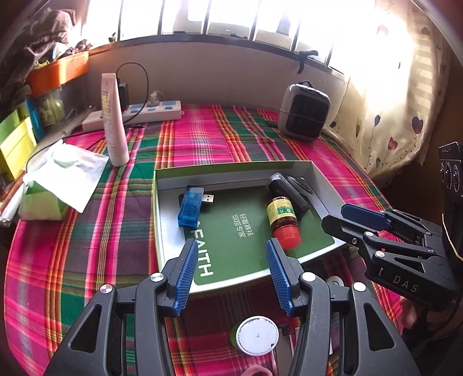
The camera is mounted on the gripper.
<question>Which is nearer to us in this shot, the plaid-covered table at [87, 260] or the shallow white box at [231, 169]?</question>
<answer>The plaid-covered table.</answer>
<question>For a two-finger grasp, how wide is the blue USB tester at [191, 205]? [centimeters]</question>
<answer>Approx. 2.3 cm.</answer>
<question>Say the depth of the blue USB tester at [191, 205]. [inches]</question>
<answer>Approx. 7.7 in.</answer>
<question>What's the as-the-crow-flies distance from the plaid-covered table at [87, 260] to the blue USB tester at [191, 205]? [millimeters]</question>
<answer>Approx. 141 mm.</answer>
